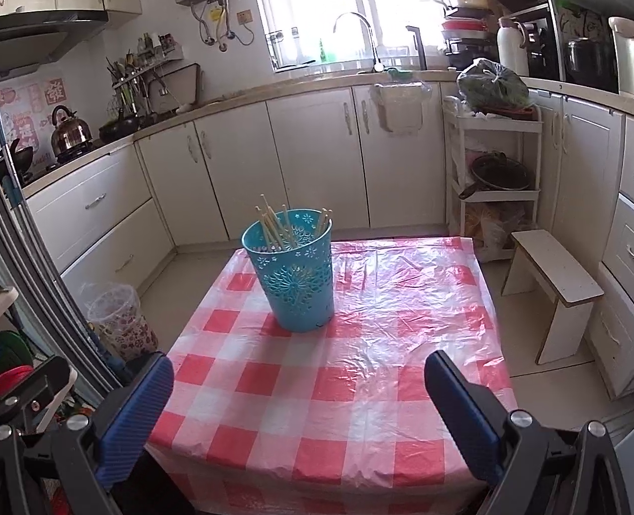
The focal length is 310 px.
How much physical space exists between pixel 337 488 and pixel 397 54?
75.99 inches

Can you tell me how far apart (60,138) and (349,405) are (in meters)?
1.730

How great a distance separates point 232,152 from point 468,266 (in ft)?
3.846

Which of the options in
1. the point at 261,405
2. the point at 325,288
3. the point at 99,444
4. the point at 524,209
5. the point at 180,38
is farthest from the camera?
the point at 180,38

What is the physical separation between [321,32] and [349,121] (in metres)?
0.802

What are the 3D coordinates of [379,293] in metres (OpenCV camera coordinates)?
(0.108, 0.062, 0.527)

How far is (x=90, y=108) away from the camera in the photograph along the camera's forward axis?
1476mm

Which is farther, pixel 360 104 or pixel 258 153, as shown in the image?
pixel 258 153

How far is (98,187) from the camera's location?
1.121 m

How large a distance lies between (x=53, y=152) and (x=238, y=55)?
1.236m

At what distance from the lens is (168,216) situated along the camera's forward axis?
158.5cm

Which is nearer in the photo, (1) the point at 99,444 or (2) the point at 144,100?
(1) the point at 99,444

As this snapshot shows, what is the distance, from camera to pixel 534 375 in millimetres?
711

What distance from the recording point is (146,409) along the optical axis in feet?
0.276

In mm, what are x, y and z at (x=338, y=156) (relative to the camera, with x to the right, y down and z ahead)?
(95, -445, 1303)

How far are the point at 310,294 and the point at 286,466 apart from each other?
0.237m

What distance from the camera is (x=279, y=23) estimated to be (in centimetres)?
145.5

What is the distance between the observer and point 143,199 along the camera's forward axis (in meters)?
1.448

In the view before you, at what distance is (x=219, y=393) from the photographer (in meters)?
0.389

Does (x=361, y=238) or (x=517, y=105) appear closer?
(x=517, y=105)

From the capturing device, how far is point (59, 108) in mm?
1034

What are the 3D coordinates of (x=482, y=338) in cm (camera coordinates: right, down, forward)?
(24.1, 11.4, 39.0)

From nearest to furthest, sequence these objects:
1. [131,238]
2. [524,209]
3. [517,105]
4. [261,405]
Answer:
[261,405] → [517,105] → [524,209] → [131,238]
